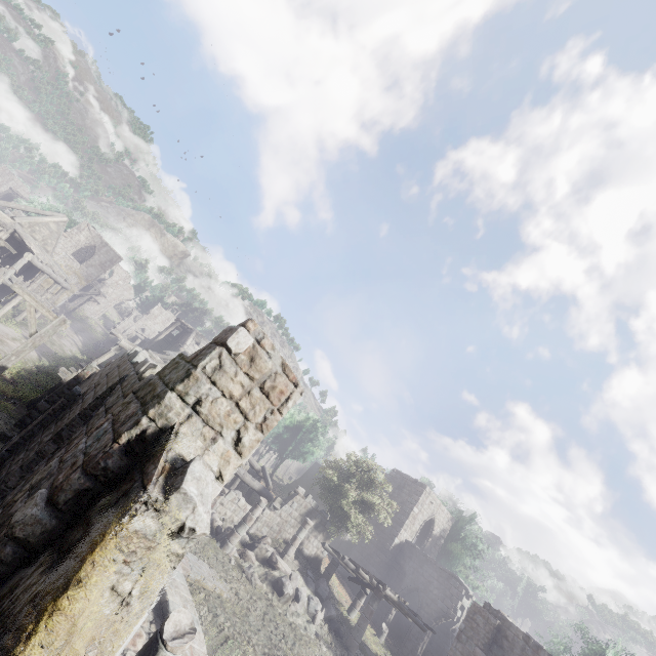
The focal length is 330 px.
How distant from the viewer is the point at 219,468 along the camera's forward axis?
397cm

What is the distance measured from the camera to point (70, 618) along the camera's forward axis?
2268 mm

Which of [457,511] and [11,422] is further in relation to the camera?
[457,511]

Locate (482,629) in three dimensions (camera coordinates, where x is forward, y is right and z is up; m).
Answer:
(15.48, 7.28, -14.24)

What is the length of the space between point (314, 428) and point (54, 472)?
3188 cm

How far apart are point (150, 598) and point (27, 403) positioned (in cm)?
1853

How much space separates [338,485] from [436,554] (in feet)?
48.6

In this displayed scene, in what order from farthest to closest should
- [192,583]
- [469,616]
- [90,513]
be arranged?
[469,616] > [192,583] > [90,513]

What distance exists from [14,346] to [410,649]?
33.4m

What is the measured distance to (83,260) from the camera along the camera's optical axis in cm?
4619

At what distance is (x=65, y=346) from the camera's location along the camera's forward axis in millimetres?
34781

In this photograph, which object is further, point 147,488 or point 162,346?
point 162,346

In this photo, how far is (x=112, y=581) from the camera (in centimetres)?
257

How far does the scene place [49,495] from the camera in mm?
3225

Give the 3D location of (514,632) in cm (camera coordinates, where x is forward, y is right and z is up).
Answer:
(1506, 854, -1400)

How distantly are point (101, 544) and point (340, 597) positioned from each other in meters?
25.8

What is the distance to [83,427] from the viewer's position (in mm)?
6438

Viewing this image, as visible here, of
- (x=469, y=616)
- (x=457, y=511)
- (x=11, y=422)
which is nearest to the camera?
(x=11, y=422)

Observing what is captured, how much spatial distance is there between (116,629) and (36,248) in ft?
99.1

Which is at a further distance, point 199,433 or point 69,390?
point 69,390

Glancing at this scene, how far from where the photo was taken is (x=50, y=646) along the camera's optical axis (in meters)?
2.18

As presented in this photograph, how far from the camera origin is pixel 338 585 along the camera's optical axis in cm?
2370

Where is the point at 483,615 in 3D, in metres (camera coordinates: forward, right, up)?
(15.82, 7.49, -13.87)
